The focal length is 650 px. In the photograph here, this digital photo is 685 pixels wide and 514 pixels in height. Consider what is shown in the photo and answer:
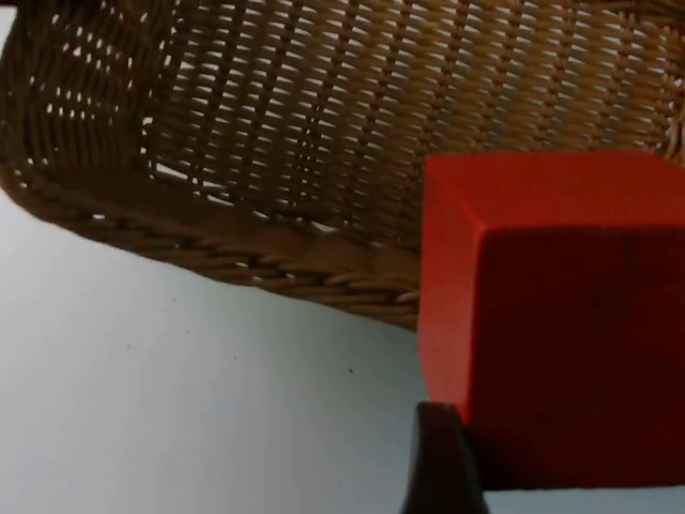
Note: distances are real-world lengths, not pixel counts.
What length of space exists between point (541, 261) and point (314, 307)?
0.912 ft

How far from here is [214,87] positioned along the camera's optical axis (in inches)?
13.37

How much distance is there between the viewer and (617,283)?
0.341 feet

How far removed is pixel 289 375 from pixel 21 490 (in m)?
0.158

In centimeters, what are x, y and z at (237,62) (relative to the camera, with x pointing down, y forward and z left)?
(-11.1, 34.2, 5.4)

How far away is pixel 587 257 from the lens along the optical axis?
10.3 cm

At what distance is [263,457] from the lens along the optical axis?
14.22 inches

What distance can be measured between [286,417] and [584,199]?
0.276 metres

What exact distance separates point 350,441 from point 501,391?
0.263 m

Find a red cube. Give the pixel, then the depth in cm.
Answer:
(557, 321), 10.6 cm

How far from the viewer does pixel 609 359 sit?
0.353 feet

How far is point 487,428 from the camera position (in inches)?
4.41

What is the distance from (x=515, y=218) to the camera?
0.343ft

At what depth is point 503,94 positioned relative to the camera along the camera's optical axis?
0.336 m

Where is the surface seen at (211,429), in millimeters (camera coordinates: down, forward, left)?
(86, 365, 72)

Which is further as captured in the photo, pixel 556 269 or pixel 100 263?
pixel 100 263

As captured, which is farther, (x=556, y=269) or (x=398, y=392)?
(x=398, y=392)

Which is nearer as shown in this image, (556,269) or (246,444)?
(556,269)
